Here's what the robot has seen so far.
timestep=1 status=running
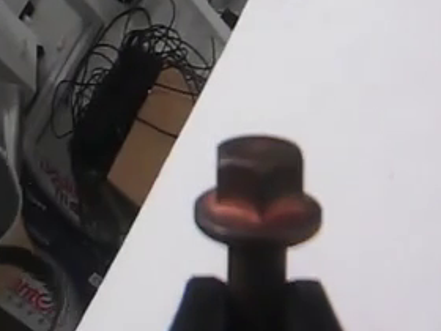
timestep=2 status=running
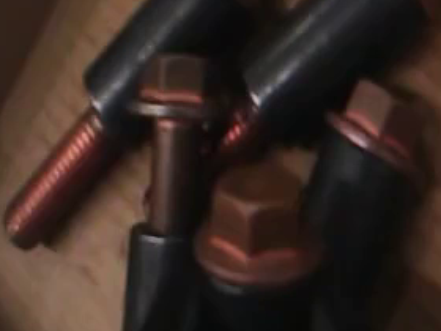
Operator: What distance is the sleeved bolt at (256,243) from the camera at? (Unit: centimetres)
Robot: 10.5
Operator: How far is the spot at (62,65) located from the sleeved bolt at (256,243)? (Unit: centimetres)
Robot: 10.3
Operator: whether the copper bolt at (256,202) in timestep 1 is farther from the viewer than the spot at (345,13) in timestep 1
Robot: No.
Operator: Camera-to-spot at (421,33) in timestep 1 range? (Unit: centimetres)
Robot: 52.2
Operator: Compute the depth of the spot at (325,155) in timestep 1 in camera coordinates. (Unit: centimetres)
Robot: 52.4
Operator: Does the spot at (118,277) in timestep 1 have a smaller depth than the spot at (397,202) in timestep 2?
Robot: No.
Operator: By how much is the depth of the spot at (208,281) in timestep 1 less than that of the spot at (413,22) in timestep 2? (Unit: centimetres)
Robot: 2.6
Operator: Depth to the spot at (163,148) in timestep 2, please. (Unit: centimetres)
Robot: 15.3
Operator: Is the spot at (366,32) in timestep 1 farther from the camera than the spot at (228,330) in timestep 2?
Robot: Yes.
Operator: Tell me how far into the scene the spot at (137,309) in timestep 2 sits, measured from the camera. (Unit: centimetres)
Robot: 16.1
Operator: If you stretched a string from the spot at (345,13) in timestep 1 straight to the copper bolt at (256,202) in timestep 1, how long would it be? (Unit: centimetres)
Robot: 49.6
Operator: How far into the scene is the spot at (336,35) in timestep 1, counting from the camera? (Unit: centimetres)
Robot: 57.4
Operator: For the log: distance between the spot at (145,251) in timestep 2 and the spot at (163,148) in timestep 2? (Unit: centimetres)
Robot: 2.1
